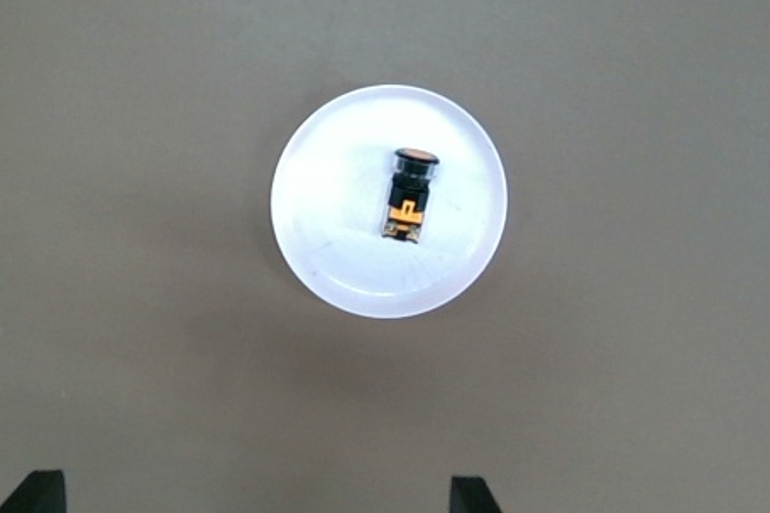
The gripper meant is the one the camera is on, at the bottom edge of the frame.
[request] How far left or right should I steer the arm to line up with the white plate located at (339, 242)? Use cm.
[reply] right: 4.1 cm
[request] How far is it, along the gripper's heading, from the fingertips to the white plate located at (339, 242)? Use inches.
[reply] 15.0 in
